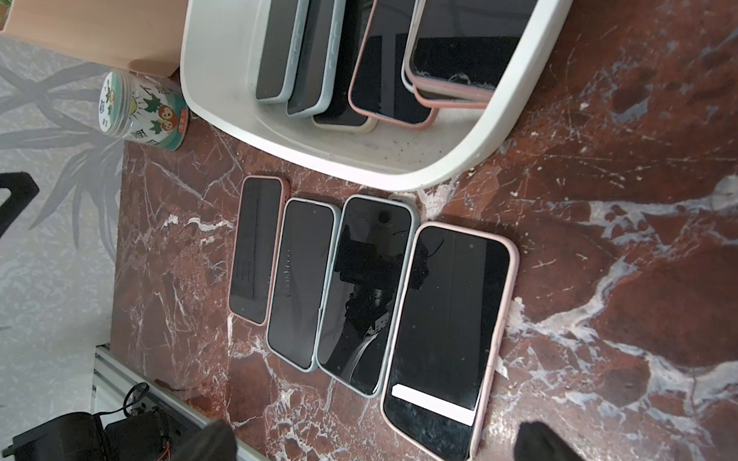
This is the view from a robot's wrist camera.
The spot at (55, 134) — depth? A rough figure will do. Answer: 64 centimetres
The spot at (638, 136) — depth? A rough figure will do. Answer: 19 centimetres
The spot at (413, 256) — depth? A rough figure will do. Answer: 26 centimetres
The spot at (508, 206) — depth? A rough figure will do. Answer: 24 centimetres
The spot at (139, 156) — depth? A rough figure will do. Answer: 62 centimetres
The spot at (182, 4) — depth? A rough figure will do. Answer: 49 centimetres
